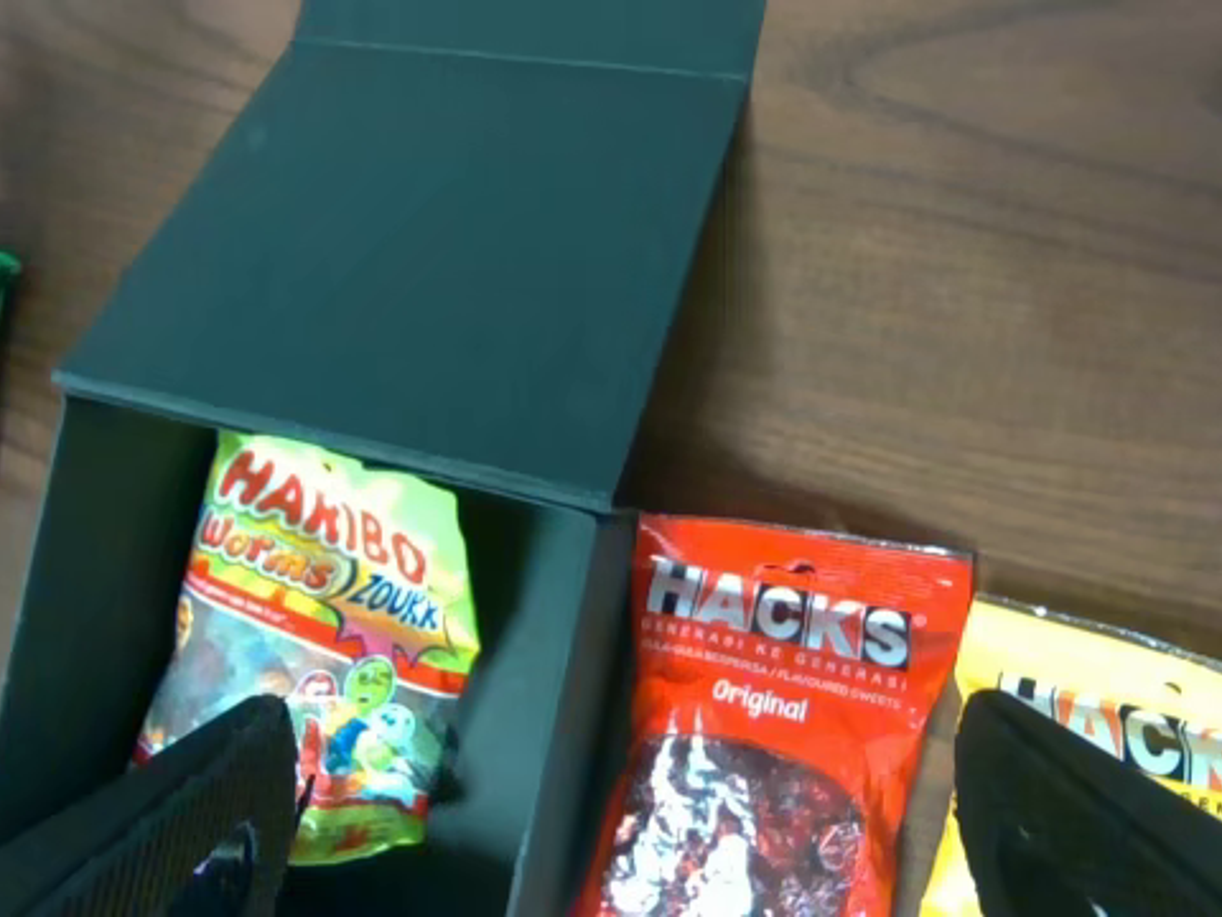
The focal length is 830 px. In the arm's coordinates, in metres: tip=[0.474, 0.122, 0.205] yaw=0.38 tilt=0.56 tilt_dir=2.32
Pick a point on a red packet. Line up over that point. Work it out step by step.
Red packet: pixel (800, 625)
Going straight down, the gripper lands at: (742, 608)
Offset right in the picture ≈ 0.019 m
Offset up in the picture ≈ -0.006 m
Picture right, in the arm's axes = (cos(yaw), sin(yaw)) = (cos(0.38), sin(0.38)) = (0.929, 0.371)
Picture up, in the arm's axes = (-sin(yaw), cos(yaw)) = (-0.371, 0.929)
Move = offset right × picture right + offset up × picture up = 0.019 × (0.929, 0.371) + (-0.006) × (-0.371, 0.929) = (0.020, 0.001) m
Goal = tip + move = (0.474, 0.122) + (0.020, 0.001) = (0.494, 0.123) m
Distance to move = √(0.020² + 0.001²) = 0.02002 m
Already lined up (within 0.02 m)? 0.02002 ≥ 0.02, so no
